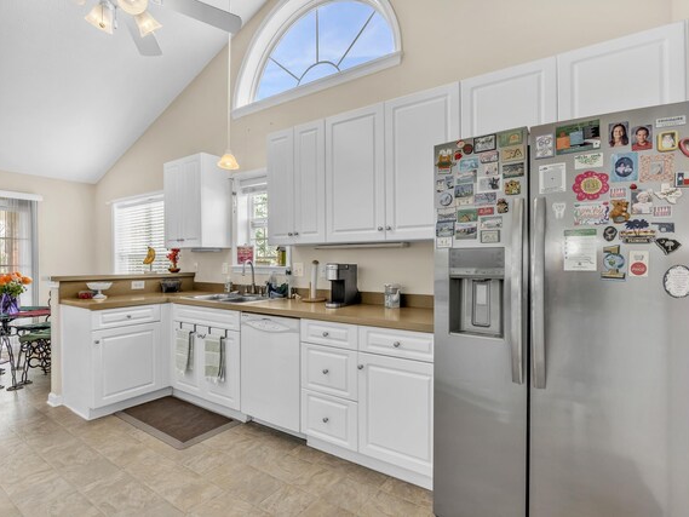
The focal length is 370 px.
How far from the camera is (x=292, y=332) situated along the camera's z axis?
8.40 ft

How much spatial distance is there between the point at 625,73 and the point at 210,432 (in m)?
3.36

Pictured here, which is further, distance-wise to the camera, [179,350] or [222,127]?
[222,127]

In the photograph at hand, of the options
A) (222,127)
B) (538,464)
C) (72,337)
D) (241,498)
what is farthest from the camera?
(222,127)

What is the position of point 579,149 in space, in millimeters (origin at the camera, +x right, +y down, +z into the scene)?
(915, -424, 1416)

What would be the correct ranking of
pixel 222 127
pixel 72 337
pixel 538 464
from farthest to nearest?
pixel 222 127 → pixel 72 337 → pixel 538 464

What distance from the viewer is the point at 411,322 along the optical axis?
2049 mm

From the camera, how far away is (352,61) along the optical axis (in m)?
3.30

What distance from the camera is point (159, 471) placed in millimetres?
2307

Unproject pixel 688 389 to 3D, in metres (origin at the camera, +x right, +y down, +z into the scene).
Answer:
(1.17, 0.45, 1.22)

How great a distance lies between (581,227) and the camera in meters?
1.40

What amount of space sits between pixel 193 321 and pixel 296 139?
1788 millimetres

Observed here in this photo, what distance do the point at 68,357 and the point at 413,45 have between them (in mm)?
3852

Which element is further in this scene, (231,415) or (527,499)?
(231,415)

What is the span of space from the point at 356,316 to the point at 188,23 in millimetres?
3571

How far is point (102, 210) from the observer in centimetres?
575

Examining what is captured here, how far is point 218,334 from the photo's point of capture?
306 centimetres

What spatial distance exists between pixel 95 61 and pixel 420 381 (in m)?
4.45

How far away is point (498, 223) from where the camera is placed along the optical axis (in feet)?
5.24

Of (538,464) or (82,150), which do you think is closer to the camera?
(538,464)

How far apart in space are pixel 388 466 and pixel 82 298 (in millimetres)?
2968

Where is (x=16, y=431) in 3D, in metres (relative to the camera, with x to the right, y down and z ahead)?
(-2.42, 1.28, 2.84)

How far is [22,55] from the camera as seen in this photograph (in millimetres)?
3672
